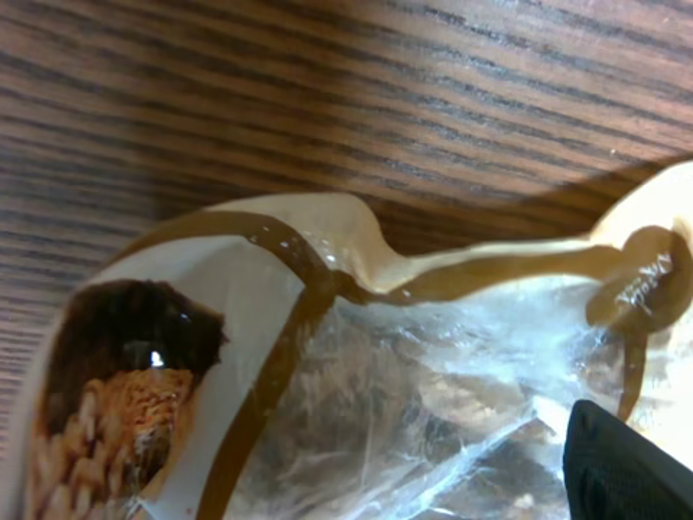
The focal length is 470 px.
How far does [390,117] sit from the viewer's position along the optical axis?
8.0 cm

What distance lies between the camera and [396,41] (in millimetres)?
74

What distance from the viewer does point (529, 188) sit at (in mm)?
85

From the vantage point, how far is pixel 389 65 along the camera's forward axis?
76 mm

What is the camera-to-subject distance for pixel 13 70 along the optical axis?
7.6 cm

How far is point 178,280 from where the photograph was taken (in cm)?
8.0

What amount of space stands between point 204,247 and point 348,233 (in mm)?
25

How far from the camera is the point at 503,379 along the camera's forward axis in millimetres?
92

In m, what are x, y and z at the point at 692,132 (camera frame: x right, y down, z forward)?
(0.063, -0.023, 0.080)

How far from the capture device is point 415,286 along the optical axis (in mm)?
86

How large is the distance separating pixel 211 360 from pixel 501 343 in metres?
0.054

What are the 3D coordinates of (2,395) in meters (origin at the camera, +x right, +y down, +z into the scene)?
(-0.074, 0.029, 0.106)

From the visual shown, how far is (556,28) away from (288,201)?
53 mm

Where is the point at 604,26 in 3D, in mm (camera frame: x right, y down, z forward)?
(42, -38, 73)

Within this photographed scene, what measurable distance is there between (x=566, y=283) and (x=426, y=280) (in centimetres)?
2.7

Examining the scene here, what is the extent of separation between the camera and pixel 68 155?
83mm

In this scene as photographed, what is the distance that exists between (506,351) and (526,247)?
0.021 meters

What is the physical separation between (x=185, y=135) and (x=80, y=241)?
0.097ft
